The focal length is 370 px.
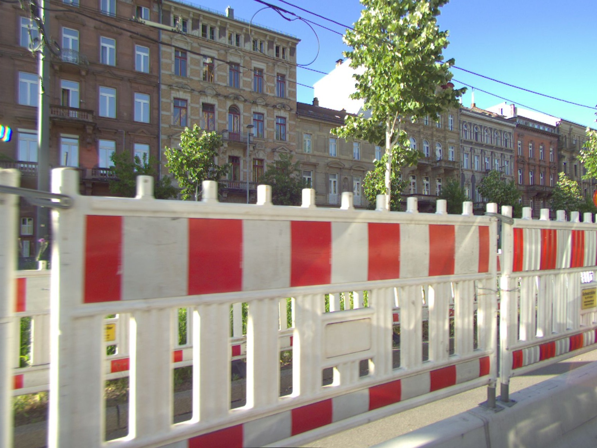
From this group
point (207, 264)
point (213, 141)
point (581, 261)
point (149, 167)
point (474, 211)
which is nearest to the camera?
point (581, 261)

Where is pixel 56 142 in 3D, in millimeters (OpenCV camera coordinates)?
(-16242, -5255, 24090)

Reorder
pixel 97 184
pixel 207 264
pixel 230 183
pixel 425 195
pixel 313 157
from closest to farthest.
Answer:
1. pixel 207 264
2. pixel 97 184
3. pixel 230 183
4. pixel 313 157
5. pixel 425 195

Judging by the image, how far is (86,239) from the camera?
81.6ft

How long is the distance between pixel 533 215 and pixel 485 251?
2325 inches

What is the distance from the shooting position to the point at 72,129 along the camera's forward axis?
2449 cm

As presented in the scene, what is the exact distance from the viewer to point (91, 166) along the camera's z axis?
2429 centimetres

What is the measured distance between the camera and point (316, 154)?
35.4m

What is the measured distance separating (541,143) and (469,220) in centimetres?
2147

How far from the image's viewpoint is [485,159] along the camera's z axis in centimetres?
5050

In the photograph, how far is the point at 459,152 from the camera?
4725cm

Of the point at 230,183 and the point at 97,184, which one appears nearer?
the point at 97,184

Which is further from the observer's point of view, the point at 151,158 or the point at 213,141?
the point at 151,158

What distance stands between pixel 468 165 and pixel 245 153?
31.2 metres

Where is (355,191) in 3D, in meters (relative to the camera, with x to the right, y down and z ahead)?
(5.77, -3.17, 38.06)

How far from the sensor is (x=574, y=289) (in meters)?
7.56

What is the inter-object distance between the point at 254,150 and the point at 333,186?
925cm

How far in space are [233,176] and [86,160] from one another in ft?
38.8

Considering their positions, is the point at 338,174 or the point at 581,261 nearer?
the point at 581,261

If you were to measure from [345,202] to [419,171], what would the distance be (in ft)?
37.7

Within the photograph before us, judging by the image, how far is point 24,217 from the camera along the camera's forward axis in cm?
2318

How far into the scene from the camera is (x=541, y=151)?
2279 inches

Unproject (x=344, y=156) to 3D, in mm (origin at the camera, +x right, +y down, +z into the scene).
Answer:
(4546, -6437, 37102)
